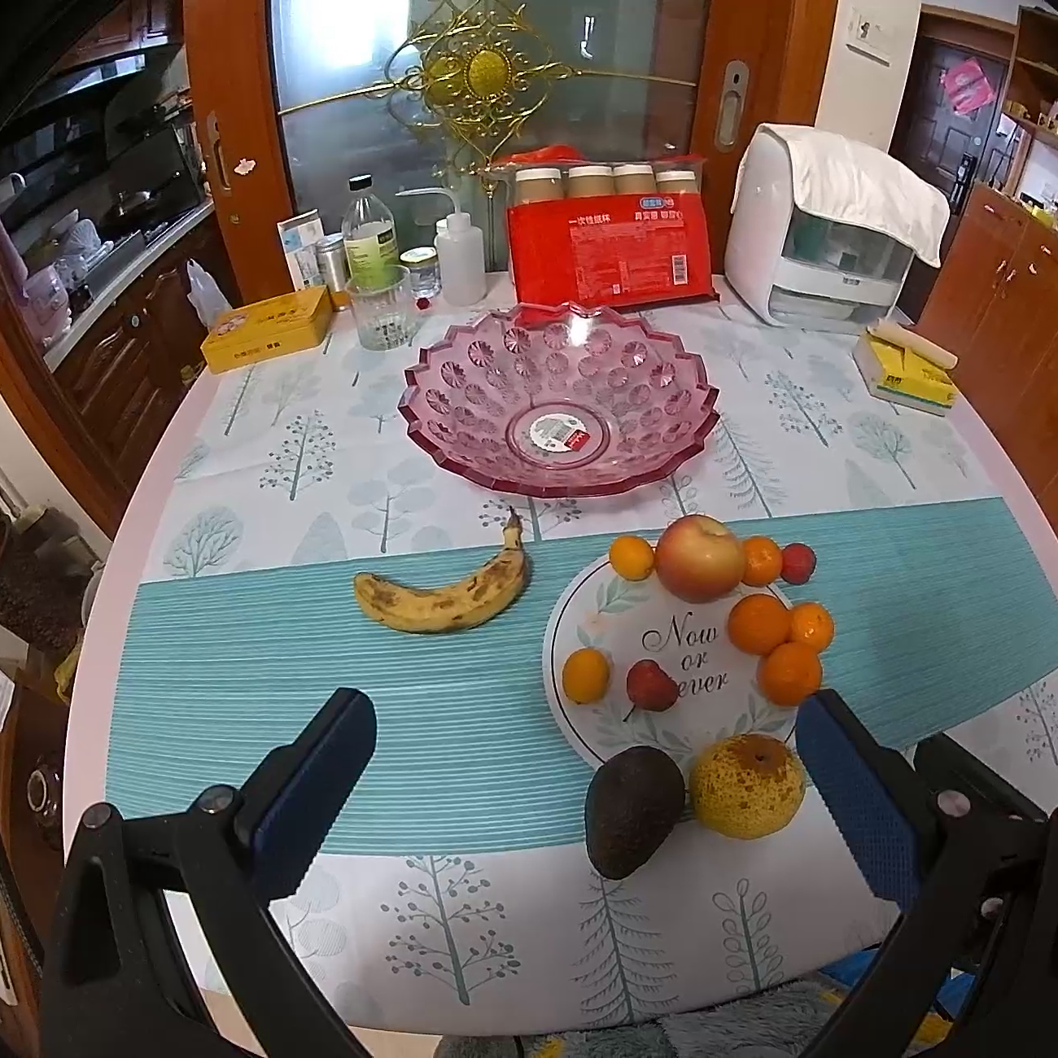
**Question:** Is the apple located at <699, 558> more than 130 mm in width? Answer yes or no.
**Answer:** No.

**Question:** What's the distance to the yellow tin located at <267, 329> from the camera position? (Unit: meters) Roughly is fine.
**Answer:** ~0.51 m.

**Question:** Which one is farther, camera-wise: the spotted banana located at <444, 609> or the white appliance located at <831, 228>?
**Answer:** The white appliance.

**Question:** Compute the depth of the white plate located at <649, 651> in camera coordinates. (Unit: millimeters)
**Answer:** ~352 mm.

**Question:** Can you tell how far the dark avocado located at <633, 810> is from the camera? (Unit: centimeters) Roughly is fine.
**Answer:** ~24 cm.

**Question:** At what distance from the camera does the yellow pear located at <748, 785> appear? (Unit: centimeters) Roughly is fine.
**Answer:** ~25 cm.

